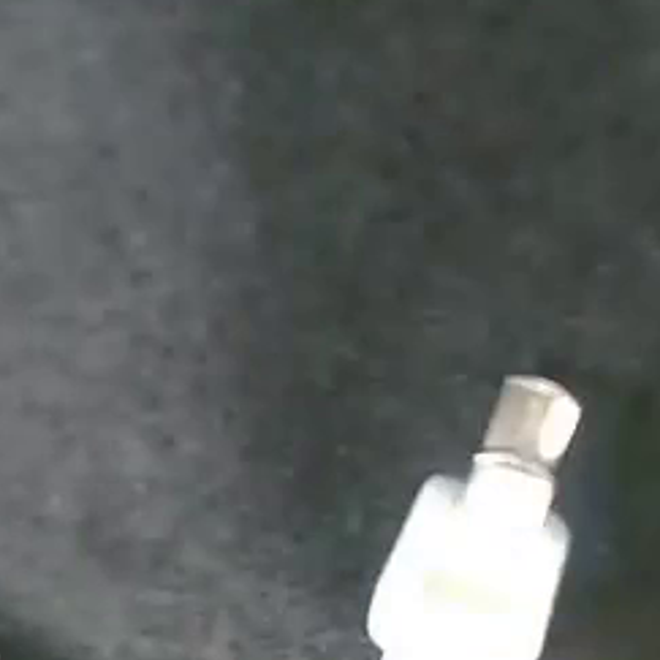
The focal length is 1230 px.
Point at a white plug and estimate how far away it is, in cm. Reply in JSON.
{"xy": [468, 588], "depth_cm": 11.0}
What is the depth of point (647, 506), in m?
0.116
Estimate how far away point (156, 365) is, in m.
0.108
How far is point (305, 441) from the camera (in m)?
0.113
